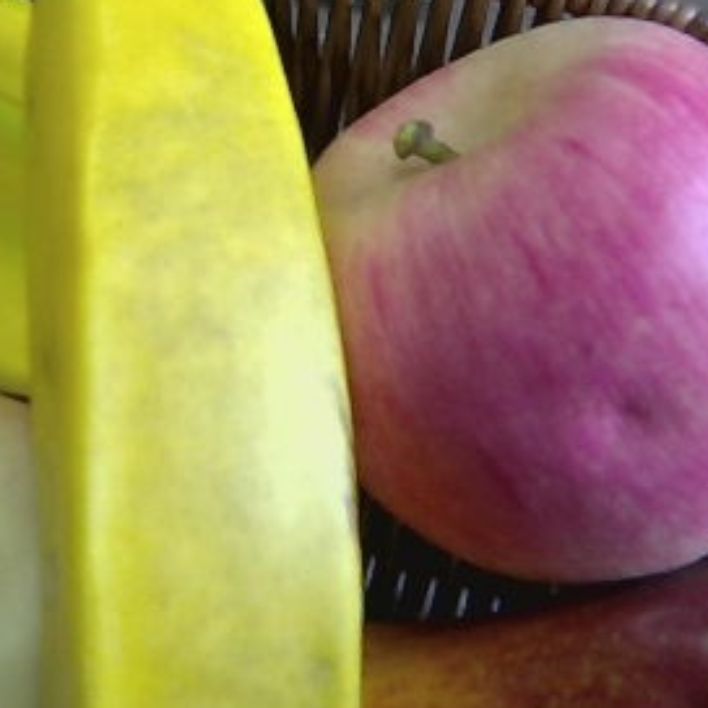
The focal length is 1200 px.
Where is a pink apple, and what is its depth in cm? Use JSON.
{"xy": [597, 300], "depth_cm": 14.9}
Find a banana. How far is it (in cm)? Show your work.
Location: (191, 417)
Opposite edges: (36, 364), (343, 357)
Apparent size = √((343 − 36)² + (364 − 357)²) = 307 px
Physical size ≈ 4.0 cm
Depth = focal length × physical size / apparent size = 1200 × 4.0 / 307 = 15.6 cm
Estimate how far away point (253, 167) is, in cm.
16.0
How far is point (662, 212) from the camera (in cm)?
15.1
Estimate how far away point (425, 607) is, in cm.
20.0
